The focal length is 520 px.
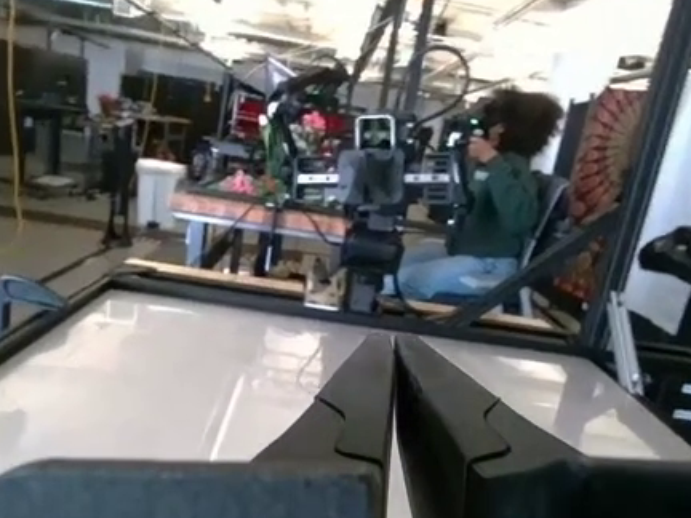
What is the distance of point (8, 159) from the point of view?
486.1 cm

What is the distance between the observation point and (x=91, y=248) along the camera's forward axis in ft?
13.05

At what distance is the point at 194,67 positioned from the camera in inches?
194.61

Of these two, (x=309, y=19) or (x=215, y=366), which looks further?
(x=309, y=19)

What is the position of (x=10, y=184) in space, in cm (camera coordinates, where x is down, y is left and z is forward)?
(-68.9, 310.7, 480.0)

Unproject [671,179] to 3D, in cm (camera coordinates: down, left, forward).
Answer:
(-41.1, -168.9, 266.7)

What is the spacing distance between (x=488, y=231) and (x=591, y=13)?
3.48 meters

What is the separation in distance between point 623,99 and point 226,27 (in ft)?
11.34

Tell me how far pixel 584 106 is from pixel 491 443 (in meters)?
4.46

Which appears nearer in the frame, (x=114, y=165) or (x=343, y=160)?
(x=343, y=160)

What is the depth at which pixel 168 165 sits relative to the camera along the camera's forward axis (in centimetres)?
473.7

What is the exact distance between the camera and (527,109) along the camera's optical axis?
201.8 centimetres

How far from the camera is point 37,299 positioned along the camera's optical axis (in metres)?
0.59

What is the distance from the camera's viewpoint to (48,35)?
4854 millimetres

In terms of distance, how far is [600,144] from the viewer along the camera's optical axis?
11.684 ft

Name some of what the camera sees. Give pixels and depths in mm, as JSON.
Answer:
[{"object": "seated person", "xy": [498, 195], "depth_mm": 2031}]

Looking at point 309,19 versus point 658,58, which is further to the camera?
point 309,19

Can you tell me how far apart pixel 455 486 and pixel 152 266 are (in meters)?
0.89
